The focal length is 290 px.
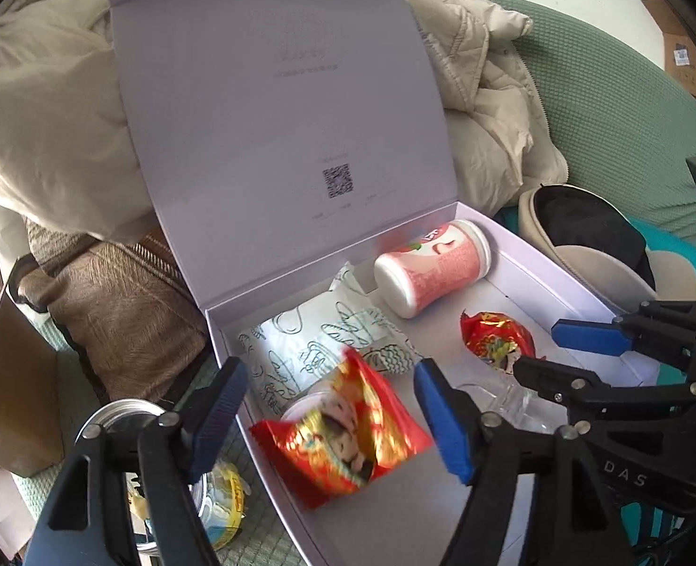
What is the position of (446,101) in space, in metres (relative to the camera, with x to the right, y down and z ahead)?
(0.093, -0.166, 0.219)

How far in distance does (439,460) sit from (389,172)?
19.1 centimetres

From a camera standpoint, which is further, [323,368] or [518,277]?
[518,277]

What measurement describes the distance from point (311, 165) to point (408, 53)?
126 millimetres

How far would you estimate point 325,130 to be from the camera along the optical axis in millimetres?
163

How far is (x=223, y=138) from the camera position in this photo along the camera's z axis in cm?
13.8

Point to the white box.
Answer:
(388, 521)

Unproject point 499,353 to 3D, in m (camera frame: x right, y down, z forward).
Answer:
(0.094, 0.043, 0.158)

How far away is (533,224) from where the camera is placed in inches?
9.24

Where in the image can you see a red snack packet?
[346, 431]

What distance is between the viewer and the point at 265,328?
0.166 metres

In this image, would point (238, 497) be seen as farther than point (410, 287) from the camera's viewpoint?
No

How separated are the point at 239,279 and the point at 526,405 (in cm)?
20.7

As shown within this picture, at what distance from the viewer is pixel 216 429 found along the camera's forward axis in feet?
0.252

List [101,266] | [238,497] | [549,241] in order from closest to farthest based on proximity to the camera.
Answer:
[238,497] < [101,266] < [549,241]

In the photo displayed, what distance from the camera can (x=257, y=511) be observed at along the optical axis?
4.94 inches

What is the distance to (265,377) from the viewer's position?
16.2 centimetres

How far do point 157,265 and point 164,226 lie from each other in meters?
0.056

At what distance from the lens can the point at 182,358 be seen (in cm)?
18.7
